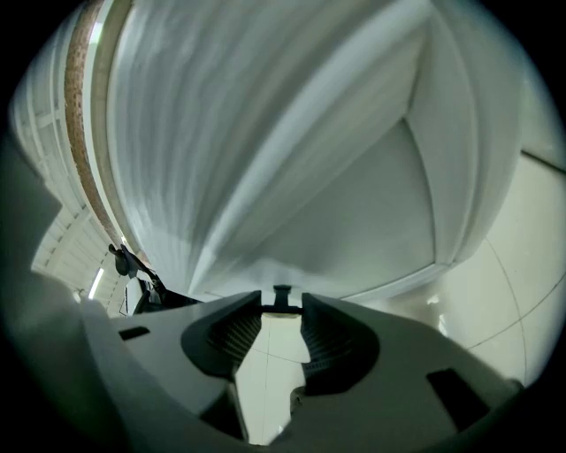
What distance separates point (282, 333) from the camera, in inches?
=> 19.4 inches
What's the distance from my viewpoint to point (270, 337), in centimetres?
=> 52.0 centimetres
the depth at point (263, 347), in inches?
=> 20.1 inches
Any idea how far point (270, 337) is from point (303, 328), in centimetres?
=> 63.0 centimetres
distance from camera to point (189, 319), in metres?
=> 0.048 metres
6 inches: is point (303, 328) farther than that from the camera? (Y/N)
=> N
